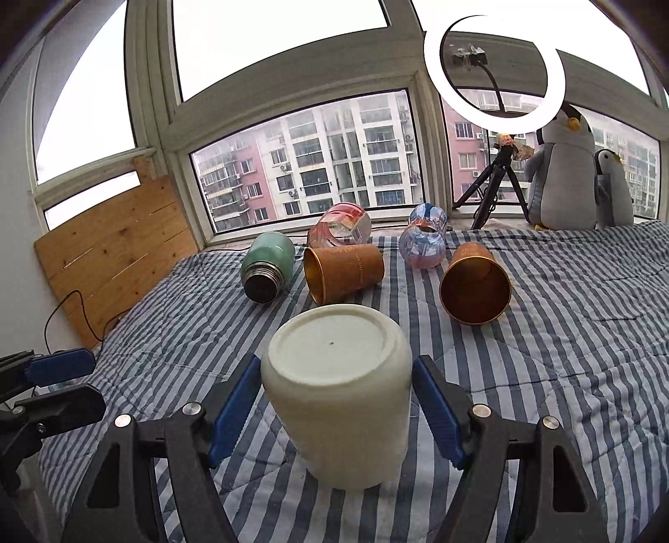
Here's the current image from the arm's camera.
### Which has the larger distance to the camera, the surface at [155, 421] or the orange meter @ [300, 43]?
Not visible.

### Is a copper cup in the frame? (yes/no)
Yes.

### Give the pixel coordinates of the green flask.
[268, 267]

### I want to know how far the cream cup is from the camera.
87 millimeters.

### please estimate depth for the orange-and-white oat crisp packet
Not in view.

